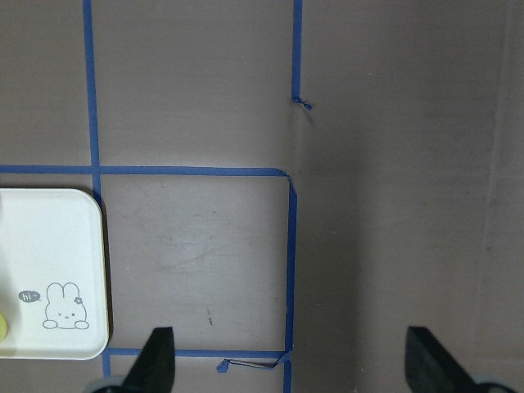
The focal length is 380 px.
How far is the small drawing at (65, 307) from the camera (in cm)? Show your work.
True size ≈ 6.1 cm
Opposite edges: (65, 283), (65, 328)
Size in pixels = 328 - 283 = 45 px
Depth = focal length * true size / size in pixels = 380 * 6.1 / 45 = 51.5 cm
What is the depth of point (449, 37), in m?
0.434
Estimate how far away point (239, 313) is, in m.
0.489
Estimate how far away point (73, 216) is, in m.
0.467
